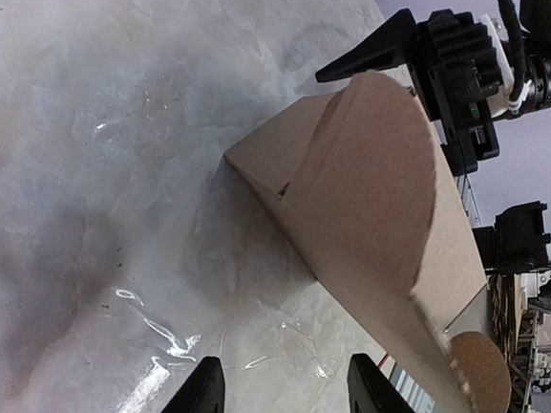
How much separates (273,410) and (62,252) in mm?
154

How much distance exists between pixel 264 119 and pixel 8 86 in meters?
0.16

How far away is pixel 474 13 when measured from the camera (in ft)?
1.32

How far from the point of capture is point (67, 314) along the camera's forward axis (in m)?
0.12

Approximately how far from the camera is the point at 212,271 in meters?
0.17

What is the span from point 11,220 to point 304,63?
0.24 m

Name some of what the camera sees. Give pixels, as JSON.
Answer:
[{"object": "box", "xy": [366, 191]}]

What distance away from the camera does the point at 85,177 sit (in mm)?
133

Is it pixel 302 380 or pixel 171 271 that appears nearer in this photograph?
pixel 171 271

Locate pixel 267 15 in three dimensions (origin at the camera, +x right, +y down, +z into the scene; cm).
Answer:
(-0.7, -15.0, 23.8)

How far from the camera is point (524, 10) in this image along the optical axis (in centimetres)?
15.7

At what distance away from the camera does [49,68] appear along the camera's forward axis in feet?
0.40

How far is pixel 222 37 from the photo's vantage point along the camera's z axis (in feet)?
0.66

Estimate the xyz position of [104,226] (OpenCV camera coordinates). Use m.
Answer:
(-0.076, 0.009, 0.137)

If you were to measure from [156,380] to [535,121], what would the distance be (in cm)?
65.1

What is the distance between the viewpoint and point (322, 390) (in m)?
0.22

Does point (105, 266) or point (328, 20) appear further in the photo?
point (328, 20)

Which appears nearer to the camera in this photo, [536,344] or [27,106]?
[27,106]
